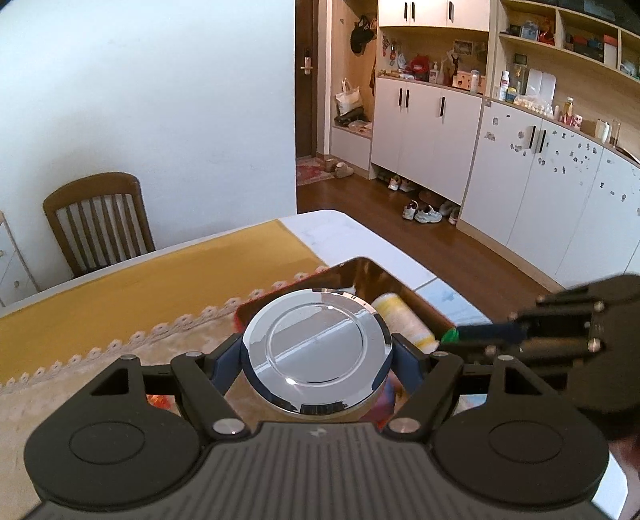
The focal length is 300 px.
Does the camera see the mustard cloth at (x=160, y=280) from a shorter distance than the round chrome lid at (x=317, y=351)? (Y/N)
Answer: N
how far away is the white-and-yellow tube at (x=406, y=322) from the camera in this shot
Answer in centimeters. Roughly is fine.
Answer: Around 30 centimeters.
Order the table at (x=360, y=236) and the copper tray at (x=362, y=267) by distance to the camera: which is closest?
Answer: The copper tray, it seems.
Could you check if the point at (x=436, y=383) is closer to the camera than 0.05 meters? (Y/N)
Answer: N
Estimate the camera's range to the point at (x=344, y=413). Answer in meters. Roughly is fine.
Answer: It's roughly 0.12 meters from the lens.
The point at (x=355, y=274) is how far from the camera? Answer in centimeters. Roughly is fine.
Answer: It's about 38 centimeters away.
